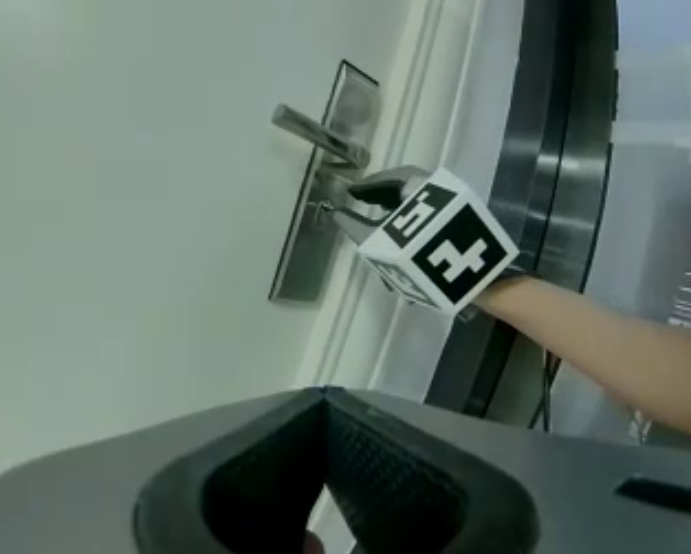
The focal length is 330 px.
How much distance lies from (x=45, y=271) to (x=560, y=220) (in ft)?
2.833

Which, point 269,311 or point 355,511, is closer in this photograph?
point 355,511

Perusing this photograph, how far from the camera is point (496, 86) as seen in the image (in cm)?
57.5

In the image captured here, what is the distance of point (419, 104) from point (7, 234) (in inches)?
21.40

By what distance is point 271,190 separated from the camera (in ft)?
1.257

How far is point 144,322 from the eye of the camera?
331 mm

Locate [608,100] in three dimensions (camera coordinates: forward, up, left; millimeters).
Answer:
(595, 383, -617)

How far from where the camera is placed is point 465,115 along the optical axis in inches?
20.66

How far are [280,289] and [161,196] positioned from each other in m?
0.185

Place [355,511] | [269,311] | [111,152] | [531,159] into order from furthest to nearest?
[531,159]
[269,311]
[111,152]
[355,511]

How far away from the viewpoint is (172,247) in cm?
33.0

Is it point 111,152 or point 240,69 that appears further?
point 240,69

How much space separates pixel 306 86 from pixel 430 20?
26.3 centimetres

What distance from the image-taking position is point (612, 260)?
23.26 inches

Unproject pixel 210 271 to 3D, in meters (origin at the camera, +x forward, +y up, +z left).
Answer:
(0.362, 0.004, 0.155)

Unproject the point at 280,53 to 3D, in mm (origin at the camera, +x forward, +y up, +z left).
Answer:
(341, 270, 76)

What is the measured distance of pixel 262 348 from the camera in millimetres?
430

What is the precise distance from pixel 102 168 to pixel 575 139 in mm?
874

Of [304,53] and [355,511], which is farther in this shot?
[304,53]

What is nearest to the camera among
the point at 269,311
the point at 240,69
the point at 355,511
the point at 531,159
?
the point at 355,511

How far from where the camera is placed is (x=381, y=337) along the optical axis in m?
0.503

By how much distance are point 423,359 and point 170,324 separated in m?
0.440

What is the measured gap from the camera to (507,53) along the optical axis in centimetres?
58.4
